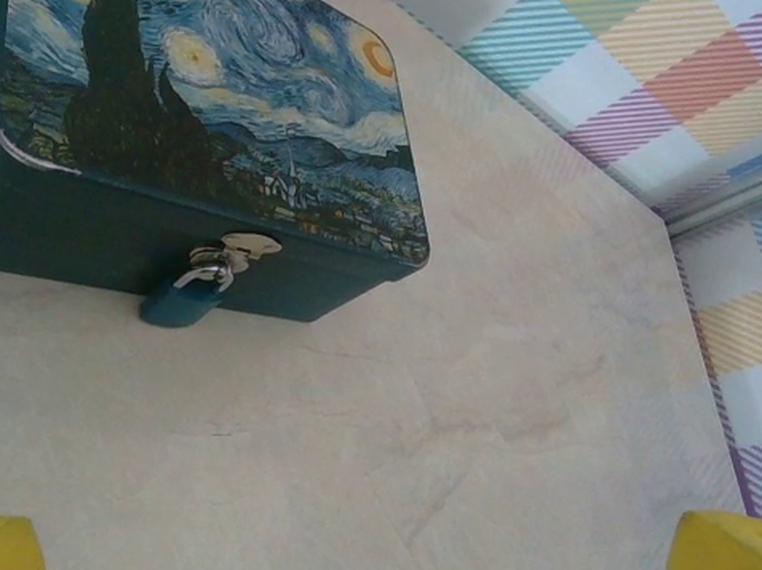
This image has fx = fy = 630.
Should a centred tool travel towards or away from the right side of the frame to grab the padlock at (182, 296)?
away from
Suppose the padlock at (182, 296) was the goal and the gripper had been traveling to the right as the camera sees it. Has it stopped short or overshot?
overshot
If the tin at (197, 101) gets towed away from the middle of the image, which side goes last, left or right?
right
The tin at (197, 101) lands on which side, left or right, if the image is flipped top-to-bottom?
left
